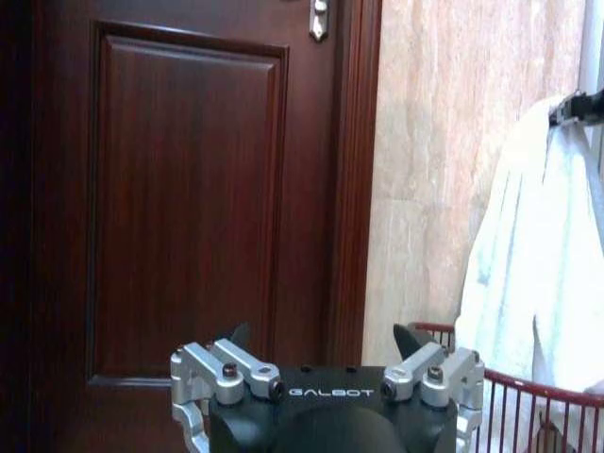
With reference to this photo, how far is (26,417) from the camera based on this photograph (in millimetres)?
683

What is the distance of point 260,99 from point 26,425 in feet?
2.51

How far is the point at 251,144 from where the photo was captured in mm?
728

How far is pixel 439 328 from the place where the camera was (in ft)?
2.05

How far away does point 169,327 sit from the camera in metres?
0.73

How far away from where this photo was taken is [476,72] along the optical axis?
67.3 centimetres

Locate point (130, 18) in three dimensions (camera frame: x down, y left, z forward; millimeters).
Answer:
(-358, 394, 679)

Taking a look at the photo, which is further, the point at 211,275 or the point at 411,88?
the point at 211,275

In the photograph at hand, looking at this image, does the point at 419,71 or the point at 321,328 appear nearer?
the point at 419,71

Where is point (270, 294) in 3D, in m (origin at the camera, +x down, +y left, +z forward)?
(0.117, 0.088, 0.751)

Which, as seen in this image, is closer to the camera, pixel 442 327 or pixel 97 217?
pixel 442 327

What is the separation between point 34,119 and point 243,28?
18.85 inches

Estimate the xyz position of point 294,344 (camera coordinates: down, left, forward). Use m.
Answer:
(0.211, 0.029, 0.760)

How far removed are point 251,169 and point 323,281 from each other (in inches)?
10.43

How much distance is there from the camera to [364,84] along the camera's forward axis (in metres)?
0.63

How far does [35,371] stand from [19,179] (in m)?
0.32

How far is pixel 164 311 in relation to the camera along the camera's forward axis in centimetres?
72.6

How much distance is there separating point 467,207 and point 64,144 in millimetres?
902

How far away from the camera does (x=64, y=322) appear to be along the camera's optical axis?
2.270 ft

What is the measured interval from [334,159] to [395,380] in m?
0.58

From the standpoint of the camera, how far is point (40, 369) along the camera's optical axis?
689 millimetres
